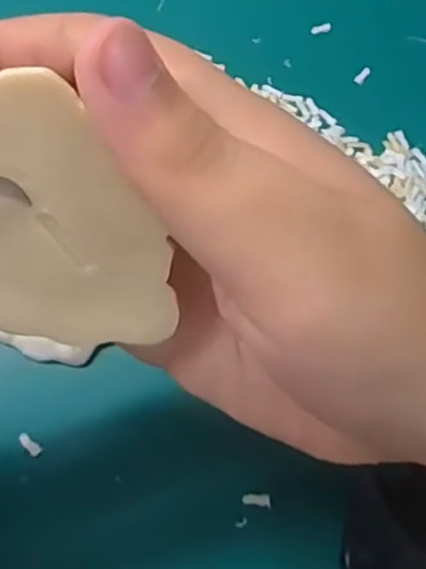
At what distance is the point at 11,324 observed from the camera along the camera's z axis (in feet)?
0.518

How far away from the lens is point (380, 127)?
0.948ft

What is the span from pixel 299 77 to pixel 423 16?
0.070 metres

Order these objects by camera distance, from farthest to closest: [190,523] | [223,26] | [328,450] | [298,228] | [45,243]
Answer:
[223,26] → [190,523] → [328,450] → [45,243] → [298,228]

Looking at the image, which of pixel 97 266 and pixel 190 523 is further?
pixel 190 523

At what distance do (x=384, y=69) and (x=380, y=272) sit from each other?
0.675 feet

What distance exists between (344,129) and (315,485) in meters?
0.144

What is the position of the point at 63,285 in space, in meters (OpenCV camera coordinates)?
(-0.033, 0.000, 0.153)

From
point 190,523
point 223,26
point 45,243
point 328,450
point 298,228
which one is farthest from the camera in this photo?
point 223,26

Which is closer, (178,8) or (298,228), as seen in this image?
(298,228)

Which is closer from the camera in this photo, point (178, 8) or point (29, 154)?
point (29, 154)

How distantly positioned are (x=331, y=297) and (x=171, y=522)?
15.9 centimetres

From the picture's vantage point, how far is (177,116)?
119 millimetres

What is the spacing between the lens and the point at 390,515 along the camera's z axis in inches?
7.93

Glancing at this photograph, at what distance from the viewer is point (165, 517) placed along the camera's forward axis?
251 mm

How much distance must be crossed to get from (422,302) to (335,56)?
206 mm

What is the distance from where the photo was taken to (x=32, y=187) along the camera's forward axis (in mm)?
139

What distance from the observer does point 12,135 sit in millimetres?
133

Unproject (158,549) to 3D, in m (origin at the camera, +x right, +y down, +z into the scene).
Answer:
(-0.019, 0.091, 0.251)

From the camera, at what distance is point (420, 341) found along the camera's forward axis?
0.411 ft

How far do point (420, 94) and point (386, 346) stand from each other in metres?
0.206

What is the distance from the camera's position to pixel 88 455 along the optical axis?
0.255 meters

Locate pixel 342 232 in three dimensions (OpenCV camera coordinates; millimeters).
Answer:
(23, -9, 121)
